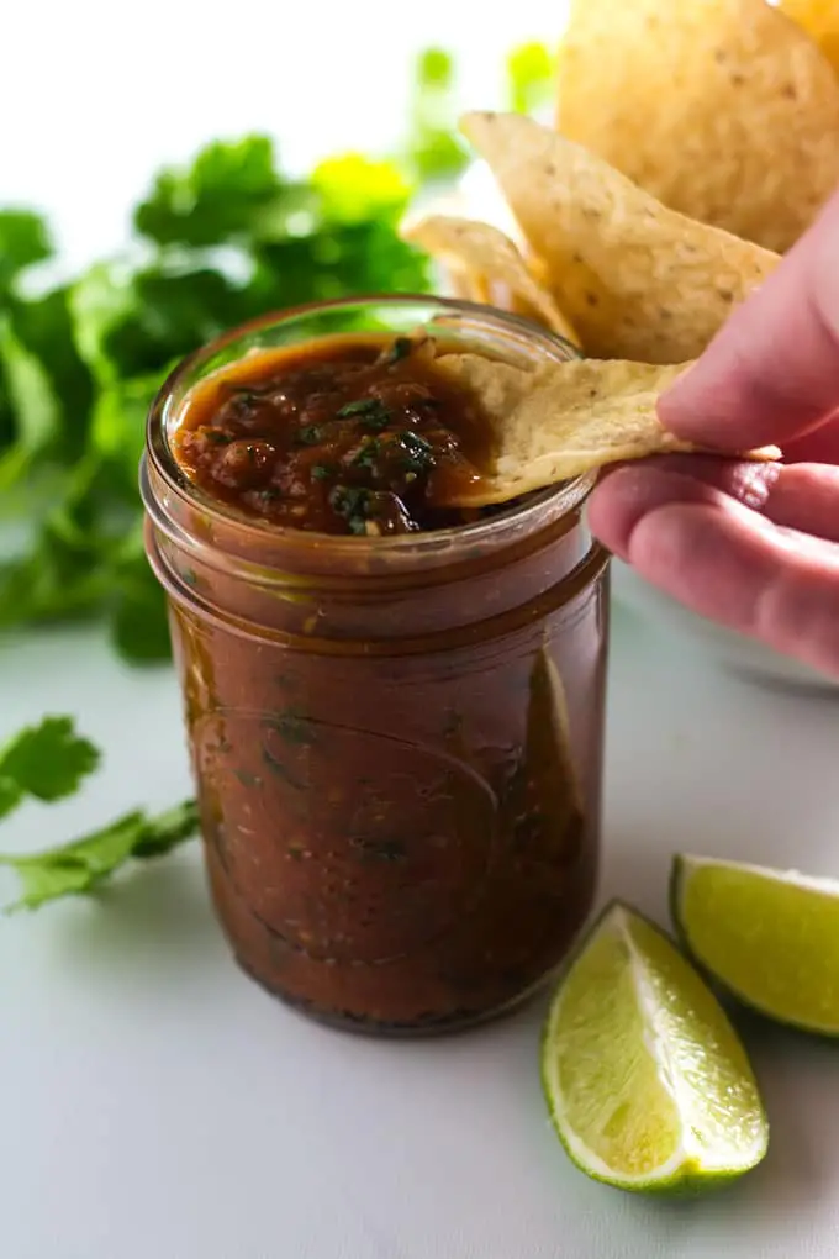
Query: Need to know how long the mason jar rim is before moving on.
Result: Around 0.067 m.
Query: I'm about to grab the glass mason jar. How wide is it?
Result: Around 0.064 m.
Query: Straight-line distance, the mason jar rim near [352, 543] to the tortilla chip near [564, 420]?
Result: Around 0.045 m.
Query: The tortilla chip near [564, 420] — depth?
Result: Around 0.362 m.
